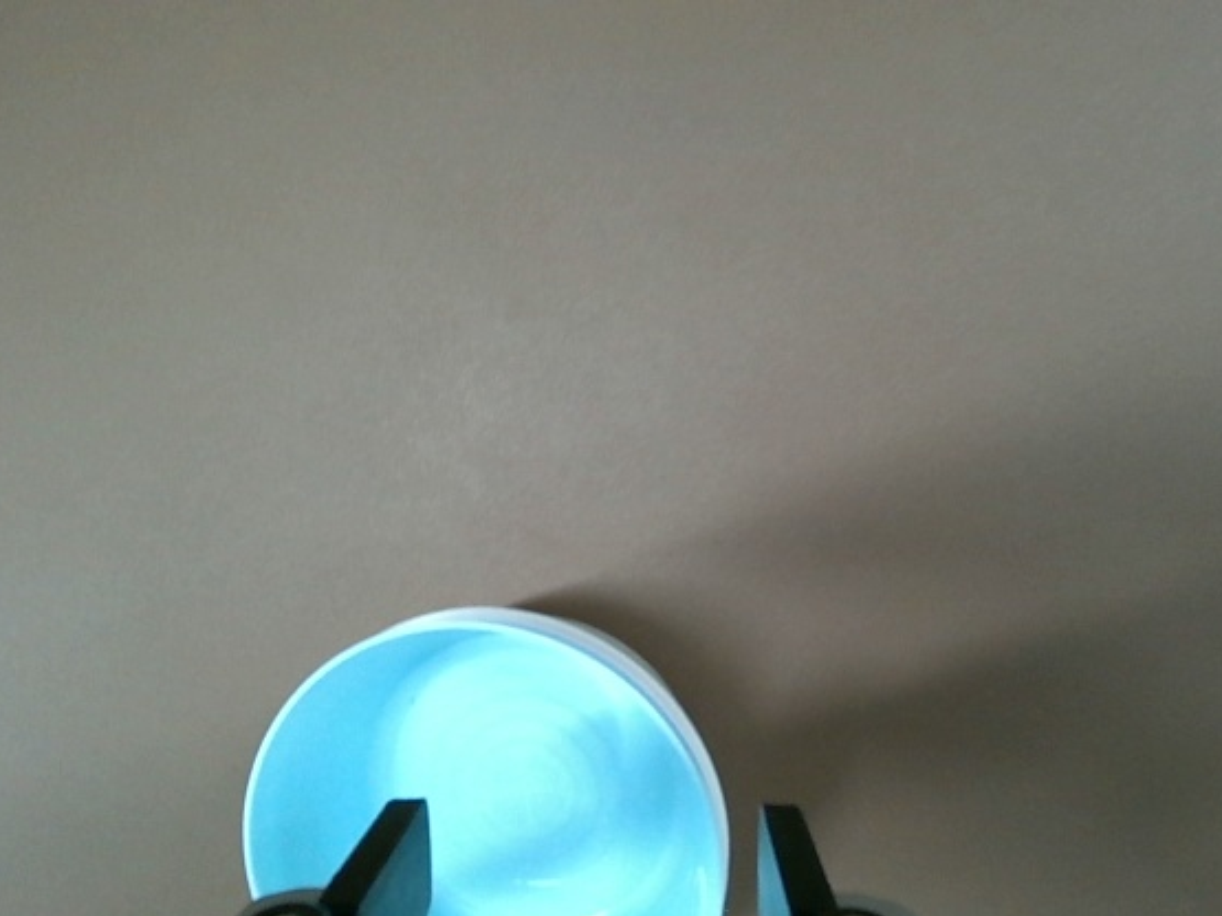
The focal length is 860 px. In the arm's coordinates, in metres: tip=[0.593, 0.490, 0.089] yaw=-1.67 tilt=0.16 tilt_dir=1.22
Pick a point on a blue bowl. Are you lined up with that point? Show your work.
Blue bowl: pixel (558, 765)
Spot straight below the gripper: (649, 737)
Error right in the picture ~ -0.025 m
Error up in the picture ~ -0.009 m
Picture right, in the arm's axes = (cos(yaw), sin(yaw)) = (cos(-1.67), sin(-1.67)) = (-0.099, -0.995)
Picture up, in the arm's axes = (-sin(yaw), cos(yaw)) = (0.995, -0.099)
Move = error right * picture right + error up * picture up = -0.025 * (-0.099, -0.995) + (-0.009) * (0.995, -0.099) = (-0.006, 0.026) m
Goal = tip + move = (0.593, 0.490) + (-0.006, 0.026) = (0.587, 0.516) m
Length of the move = sqrt((-0.006)**2 + 0.026**2) = 0.027 m
Lined up (within 0.02 m)? 0.027 >= 0.02, so no
